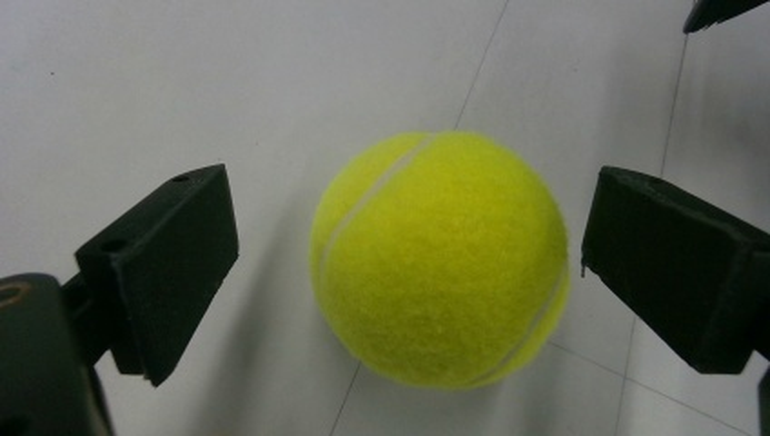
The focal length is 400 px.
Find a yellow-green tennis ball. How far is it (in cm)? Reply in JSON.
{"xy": [440, 237], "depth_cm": 7.6}
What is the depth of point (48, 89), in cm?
13.2
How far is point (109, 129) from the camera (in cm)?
13.2
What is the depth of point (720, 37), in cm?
21.5
